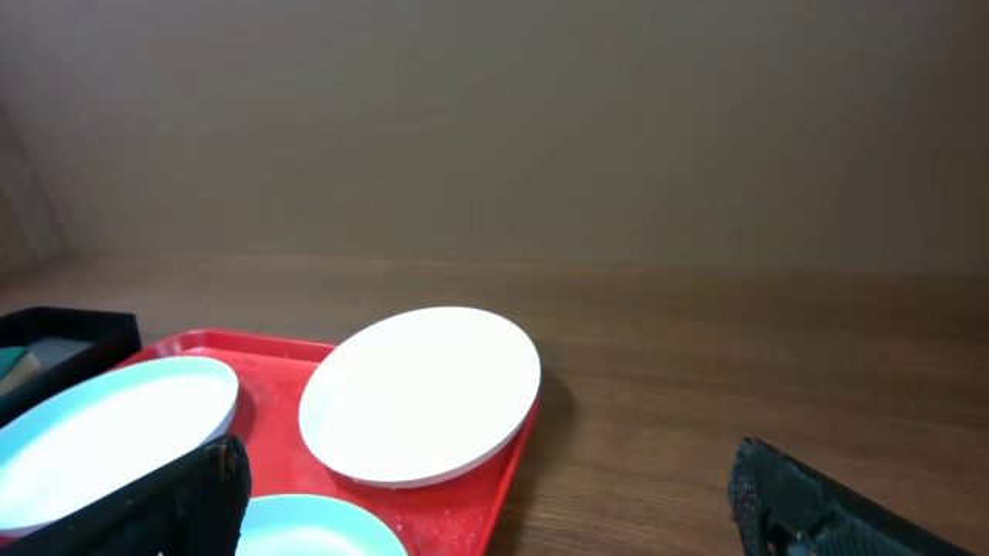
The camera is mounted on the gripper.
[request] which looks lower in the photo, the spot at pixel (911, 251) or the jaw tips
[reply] the jaw tips
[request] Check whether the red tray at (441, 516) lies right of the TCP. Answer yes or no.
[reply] no
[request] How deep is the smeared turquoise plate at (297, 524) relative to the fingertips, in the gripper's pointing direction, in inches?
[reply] 5.3 inches
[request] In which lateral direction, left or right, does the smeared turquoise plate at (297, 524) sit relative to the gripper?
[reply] left
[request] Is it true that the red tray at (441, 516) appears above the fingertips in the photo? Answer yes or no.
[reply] no
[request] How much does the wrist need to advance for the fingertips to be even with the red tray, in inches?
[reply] 5.6 inches
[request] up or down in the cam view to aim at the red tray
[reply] down
